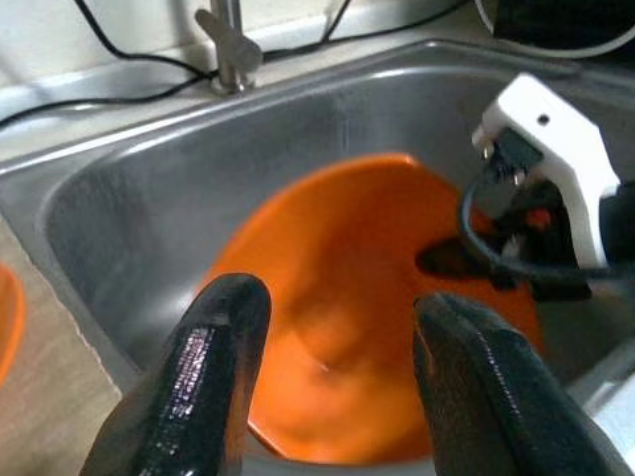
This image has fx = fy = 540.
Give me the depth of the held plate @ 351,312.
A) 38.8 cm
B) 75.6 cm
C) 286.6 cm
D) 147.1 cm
A
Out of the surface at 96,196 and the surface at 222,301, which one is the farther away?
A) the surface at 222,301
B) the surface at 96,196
B
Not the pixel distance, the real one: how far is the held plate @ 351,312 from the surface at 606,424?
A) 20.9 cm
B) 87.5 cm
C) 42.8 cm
A
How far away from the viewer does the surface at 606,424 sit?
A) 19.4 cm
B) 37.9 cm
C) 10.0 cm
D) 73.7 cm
A
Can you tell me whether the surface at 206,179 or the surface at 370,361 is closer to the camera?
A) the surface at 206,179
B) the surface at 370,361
B
